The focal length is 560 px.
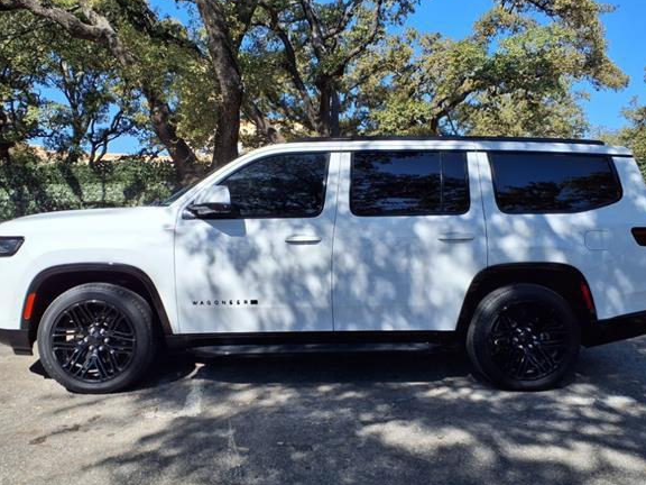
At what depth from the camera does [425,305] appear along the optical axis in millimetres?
4223

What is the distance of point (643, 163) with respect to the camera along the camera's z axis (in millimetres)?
11495

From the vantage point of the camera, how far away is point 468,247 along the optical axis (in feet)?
13.8

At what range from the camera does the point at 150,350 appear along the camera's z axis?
14.0 feet

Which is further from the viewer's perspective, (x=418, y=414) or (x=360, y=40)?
(x=360, y=40)

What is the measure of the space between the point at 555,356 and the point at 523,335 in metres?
0.30

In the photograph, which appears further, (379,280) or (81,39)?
(81,39)

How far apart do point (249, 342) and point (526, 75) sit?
11238mm

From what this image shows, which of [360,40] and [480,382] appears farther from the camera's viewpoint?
[360,40]

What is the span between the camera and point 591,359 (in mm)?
5264

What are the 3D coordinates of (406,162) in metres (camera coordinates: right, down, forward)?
(0.65, -0.63, 4.37)

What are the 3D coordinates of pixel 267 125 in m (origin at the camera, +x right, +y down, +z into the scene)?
(-1.34, -2.82, 13.45)

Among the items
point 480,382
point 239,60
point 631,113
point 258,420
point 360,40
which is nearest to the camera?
point 258,420

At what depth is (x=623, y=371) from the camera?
4.91 m

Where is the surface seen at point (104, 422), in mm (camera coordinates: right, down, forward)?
(-1487, 1227, 3825)

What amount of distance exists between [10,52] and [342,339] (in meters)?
11.8

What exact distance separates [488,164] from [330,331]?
1789mm

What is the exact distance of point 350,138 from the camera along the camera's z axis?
447cm

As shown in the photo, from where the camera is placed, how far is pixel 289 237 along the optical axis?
164 inches

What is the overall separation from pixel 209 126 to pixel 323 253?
743cm

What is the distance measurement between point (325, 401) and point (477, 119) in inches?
746

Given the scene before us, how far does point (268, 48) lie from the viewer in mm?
15371

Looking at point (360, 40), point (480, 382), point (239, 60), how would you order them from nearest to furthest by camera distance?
point (480, 382)
point (239, 60)
point (360, 40)
